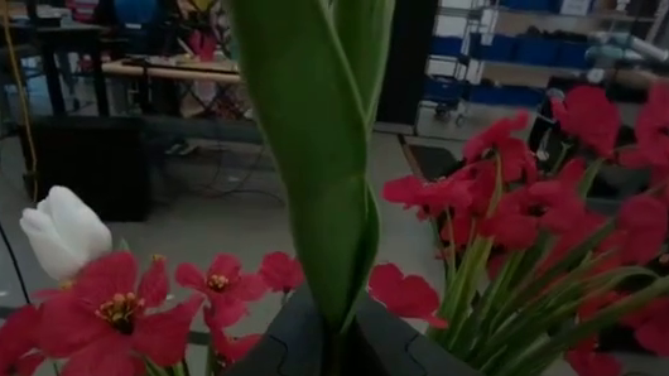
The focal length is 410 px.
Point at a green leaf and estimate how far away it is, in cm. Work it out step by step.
Location: (301, 81)
Edge pixels: (278, 166), (367, 139)
Span in the image = √((367 − 278)² + (166 − 139)²) = 93 px
Real span ≈ 1.8 cm
Depth = focal length × real span ÷ span in the image = 410 × 1.8 ÷ 93 = 7.9 cm
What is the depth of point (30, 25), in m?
2.568
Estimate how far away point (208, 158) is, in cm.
353.3
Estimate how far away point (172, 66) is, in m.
2.340
